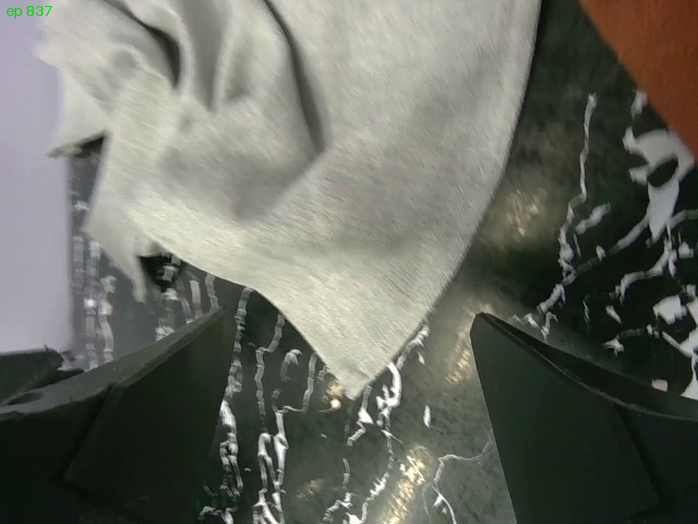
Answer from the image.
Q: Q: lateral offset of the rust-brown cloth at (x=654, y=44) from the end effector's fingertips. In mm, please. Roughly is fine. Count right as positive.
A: 79
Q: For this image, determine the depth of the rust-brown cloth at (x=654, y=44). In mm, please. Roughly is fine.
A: 107
